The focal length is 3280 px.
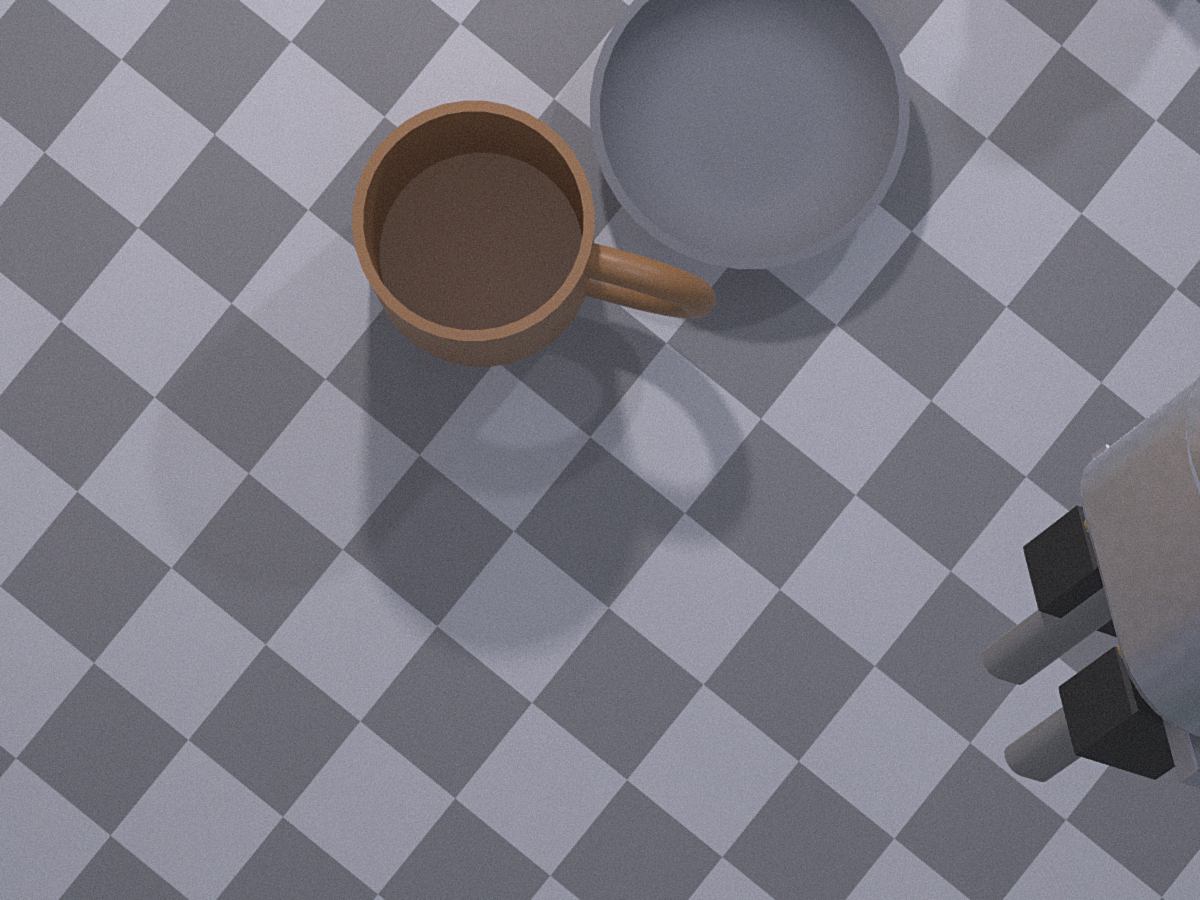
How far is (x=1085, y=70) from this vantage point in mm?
970

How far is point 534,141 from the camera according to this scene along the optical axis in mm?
913

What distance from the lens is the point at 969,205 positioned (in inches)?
38.09

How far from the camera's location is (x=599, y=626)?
3.145 feet

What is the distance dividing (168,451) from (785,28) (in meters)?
0.220

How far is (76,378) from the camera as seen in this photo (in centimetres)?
96.3

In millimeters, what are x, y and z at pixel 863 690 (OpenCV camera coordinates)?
(77, 70, 958)

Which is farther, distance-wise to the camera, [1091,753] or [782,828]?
[782,828]

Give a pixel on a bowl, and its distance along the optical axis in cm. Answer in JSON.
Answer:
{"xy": [749, 124], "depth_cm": 96.5}

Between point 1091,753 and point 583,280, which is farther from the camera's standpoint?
point 583,280

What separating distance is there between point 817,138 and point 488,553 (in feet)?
0.511

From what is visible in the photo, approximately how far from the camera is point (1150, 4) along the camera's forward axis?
0.972 metres

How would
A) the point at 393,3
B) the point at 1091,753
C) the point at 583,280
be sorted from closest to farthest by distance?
the point at 1091,753, the point at 583,280, the point at 393,3

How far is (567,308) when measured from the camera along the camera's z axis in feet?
3.010

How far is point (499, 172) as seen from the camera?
3.161 feet

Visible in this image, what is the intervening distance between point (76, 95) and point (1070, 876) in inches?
14.61

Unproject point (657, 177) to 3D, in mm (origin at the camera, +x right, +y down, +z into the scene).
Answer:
(17, -80, 960)

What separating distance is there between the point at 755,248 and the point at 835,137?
43mm
